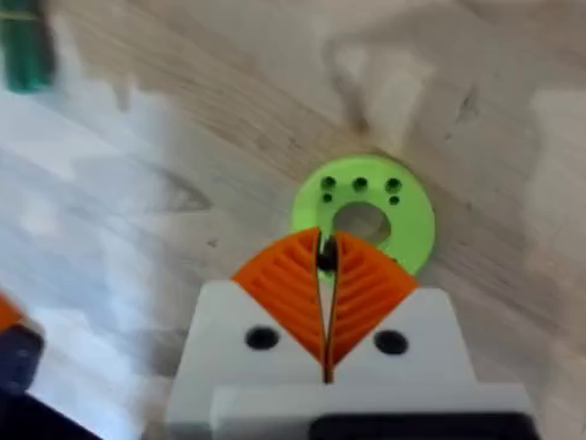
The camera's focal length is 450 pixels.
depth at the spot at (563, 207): 26.0 centimeters.
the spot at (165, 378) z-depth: 38.4 centimeters.
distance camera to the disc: 29.0 centimeters.
